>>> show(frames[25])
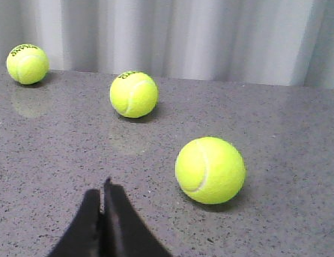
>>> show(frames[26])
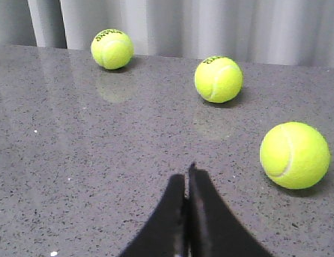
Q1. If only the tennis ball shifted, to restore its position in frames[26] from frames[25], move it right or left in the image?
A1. Right

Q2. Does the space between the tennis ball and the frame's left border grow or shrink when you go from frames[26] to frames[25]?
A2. Shrink

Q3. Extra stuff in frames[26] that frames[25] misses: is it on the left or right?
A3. Left

